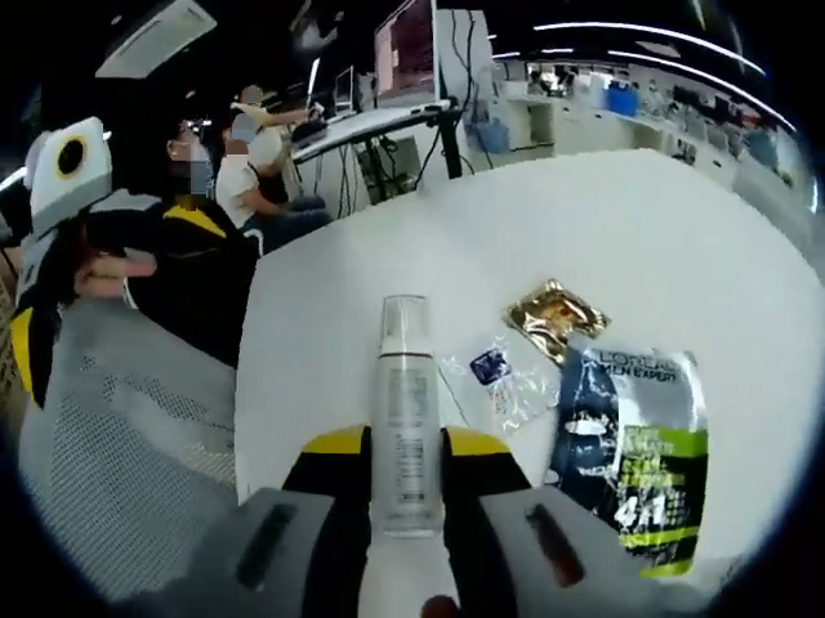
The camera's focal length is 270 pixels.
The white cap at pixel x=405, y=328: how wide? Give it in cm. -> 2.3 cm
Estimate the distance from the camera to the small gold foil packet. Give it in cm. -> 18.4 cm
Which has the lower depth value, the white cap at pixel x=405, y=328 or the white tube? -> The white tube
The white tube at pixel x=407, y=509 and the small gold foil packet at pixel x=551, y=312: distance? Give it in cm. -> 16.5 cm
